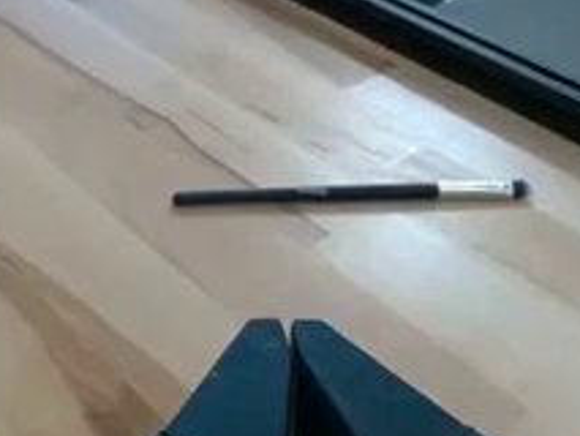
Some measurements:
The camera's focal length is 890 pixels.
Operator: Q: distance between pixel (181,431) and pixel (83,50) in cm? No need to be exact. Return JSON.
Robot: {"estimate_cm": 38}
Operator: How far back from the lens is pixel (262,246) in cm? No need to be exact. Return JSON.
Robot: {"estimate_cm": 33}
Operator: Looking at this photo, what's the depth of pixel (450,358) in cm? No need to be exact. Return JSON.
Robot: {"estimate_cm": 29}
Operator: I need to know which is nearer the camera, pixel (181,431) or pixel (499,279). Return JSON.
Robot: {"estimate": "pixel (181,431)"}
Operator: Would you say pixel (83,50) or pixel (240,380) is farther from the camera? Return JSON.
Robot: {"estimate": "pixel (83,50)"}
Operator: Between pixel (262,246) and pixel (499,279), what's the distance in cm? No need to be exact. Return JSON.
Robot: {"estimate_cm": 9}
